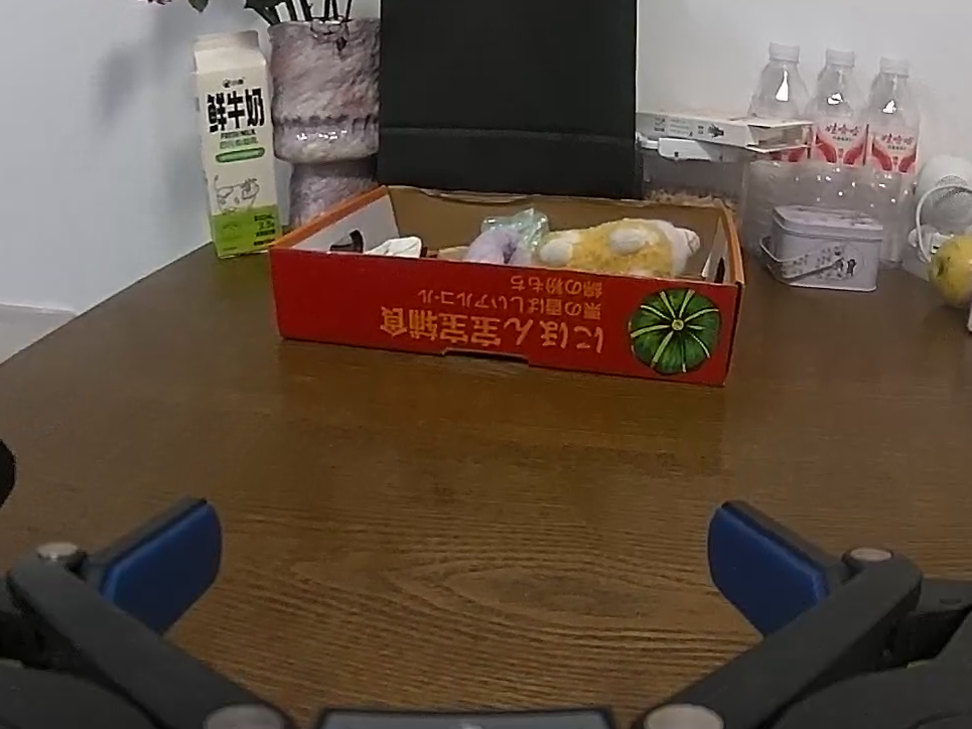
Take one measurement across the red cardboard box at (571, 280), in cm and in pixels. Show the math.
True size ≈ 32.2 cm
Edge pixels: (271, 250), (739, 297)
Size in pixels = √((739 - 271)² + (297 - 250)²) = 470 px
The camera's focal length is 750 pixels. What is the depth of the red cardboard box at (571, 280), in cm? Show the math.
Depth = focal length · true size / size in pixels = 750 · 32.2 / 470 = 51.4 cm
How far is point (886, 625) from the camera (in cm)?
7.1
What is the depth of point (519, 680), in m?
0.26
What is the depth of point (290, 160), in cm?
75.9
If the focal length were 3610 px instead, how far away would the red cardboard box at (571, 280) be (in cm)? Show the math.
Depth = focal length · true size / size in pixels = 3610 · 32.2 / 470 = 247.3 cm
